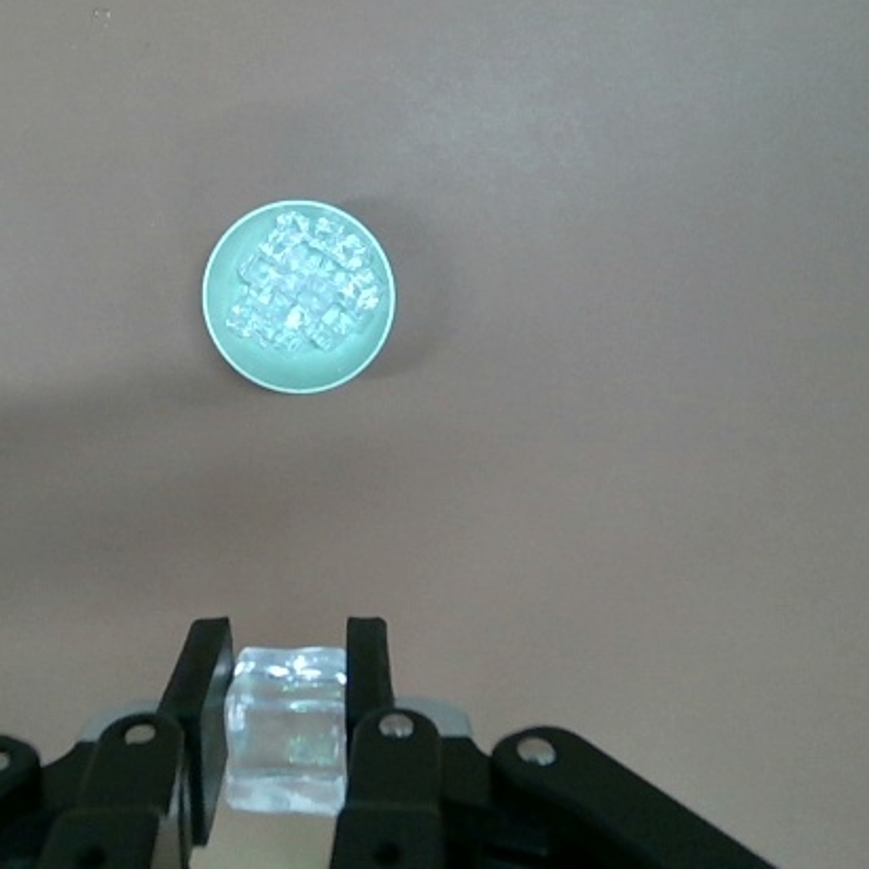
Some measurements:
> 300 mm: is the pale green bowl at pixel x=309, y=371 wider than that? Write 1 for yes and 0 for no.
0
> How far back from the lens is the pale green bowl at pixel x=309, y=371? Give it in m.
0.594
